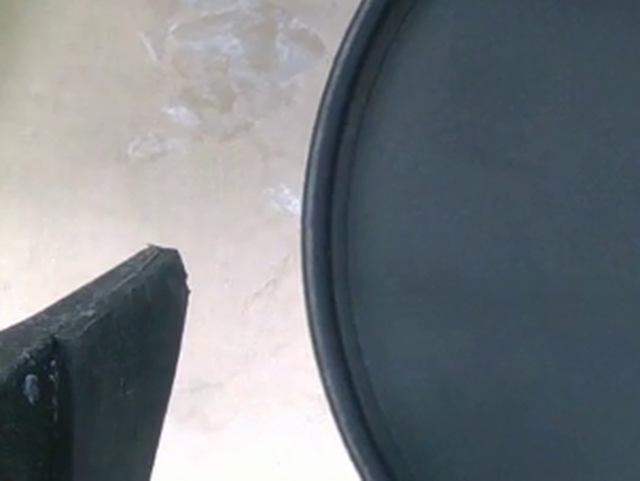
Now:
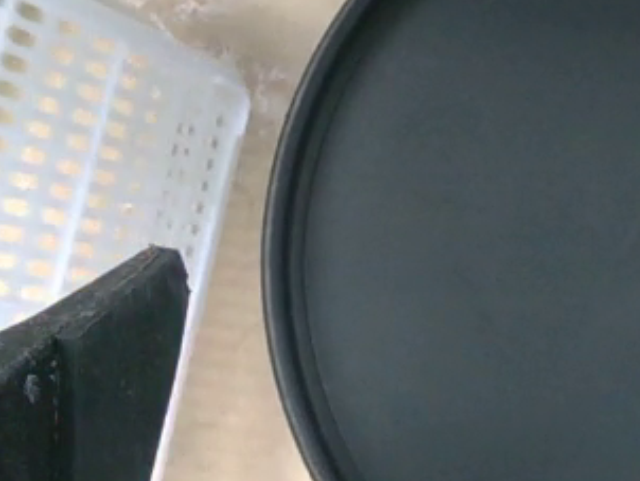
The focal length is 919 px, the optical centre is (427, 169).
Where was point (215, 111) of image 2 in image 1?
[238, 59]
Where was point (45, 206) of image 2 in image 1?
[61, 148]
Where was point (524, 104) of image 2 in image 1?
[591, 60]
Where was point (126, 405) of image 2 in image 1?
on the gripper
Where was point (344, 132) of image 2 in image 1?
[393, 83]
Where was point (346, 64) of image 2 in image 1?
[397, 9]
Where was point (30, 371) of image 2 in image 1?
on the gripper
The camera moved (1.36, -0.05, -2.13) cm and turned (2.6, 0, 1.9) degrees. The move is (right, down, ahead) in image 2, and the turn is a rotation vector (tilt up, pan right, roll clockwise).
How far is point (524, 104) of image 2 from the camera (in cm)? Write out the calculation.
Same point in image 1: (591, 60)
Lens distortion: small
Without the rotation = (591, 60) rotated by (-2.6, 0, -1.9) degrees = (587, 97)
Disparity in x = 587 − 524 = 63 px
Pixels from centre = 587 − 427 = 160 px
Depth = (focal length × move right − pixels from centre × move ahead) ÷ disparity = (919 × 1.36 − 160 × (-2.13)) ÷ 63 = (1249.84 − (-340.8)) ÷ 63 = 1590.64 ÷ 63 = 25.2 cm
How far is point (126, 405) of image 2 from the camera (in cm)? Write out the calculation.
Same point in image 1: it moves with the camera, so can't triangulate
Depth ≈ 12.0 cm
